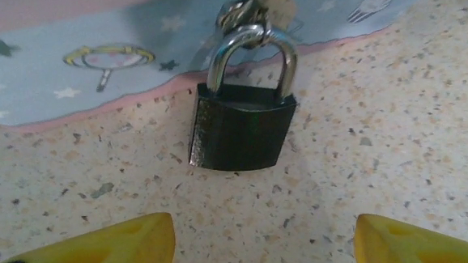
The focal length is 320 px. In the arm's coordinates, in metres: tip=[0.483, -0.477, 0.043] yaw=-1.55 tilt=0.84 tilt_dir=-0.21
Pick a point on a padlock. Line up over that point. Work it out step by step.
Padlock: at (243, 134)
Going straight down, the gripper lands at: (249, 229)
Gap right in the picture ≈ -0.006 m
Gap up in the picture ≈ 0.029 m
Picture right, in the arm's axes = (cos(yaw), sin(yaw)) = (cos(-1.55), sin(-1.55)) = (0.021, -1.000)
Picture up, in the arm's axes = (-sin(yaw), cos(yaw)) = (1.000, 0.021)
Move = gap right · picture right + gap up · picture up = -0.006 · (0.021, -1.000) + 0.029 · (1.000, 0.021) = (0.029, 0.007) m
Target = tip + move = (0.483, -0.477) + (0.029, 0.007) = (0.512, -0.470) m
Length of the move = √(0.029² + 0.007²) = 0.030 m
Lined up to begin with (within 0.02 m)? 0.030 ≥ 0.02, so no
